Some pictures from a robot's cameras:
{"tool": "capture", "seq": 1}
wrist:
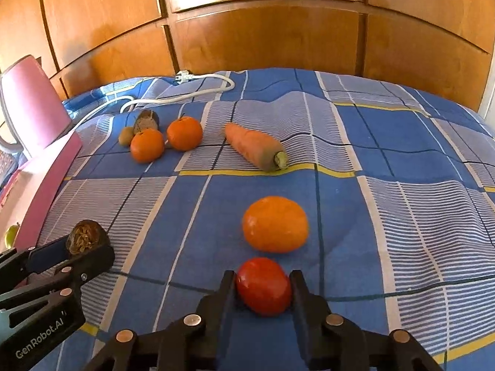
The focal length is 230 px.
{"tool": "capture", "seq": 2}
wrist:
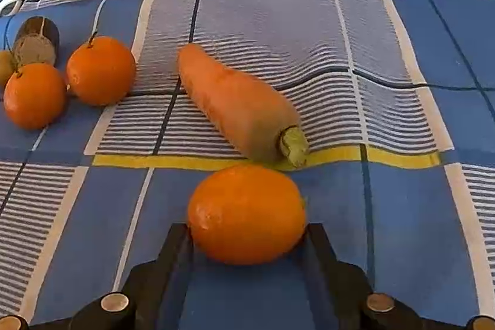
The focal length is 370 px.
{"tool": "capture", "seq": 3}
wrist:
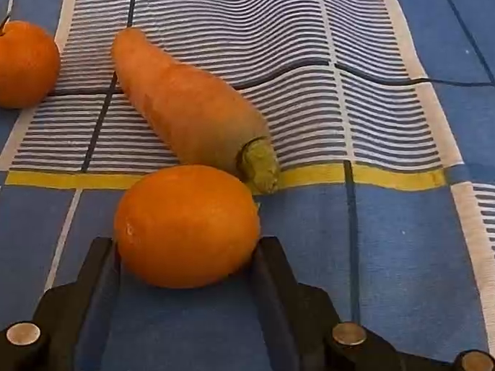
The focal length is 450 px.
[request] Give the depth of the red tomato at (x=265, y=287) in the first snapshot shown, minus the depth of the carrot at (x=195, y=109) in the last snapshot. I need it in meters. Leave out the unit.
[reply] -0.038
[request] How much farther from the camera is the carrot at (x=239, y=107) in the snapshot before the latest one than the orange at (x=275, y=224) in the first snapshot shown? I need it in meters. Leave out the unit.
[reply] 0.021
